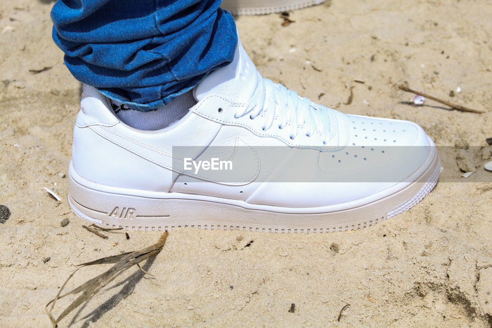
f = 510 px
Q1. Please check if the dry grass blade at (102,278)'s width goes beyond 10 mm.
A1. yes

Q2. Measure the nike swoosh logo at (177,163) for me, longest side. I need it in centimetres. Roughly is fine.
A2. About 14 cm, I think.

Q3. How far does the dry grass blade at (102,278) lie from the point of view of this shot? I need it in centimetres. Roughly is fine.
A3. Close to 36 cm.

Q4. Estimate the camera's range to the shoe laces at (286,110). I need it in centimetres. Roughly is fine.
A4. 41 cm.

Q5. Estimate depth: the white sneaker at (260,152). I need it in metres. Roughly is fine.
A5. Its depth is about 0.40 m.

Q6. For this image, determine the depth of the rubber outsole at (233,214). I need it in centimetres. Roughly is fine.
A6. The camera is 43 cm from the rubber outsole at (233,214).

